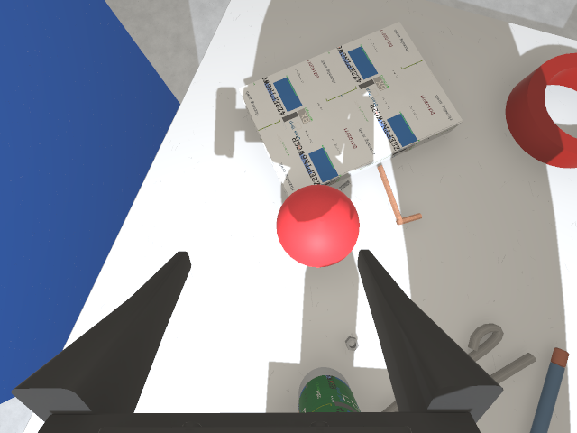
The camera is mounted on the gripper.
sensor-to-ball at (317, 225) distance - 0.166 m
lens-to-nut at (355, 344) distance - 0.211 m
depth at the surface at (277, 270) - 0.226 m
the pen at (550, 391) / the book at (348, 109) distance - 0.291 m
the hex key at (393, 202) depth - 0.230 m
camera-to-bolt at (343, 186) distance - 0.234 m
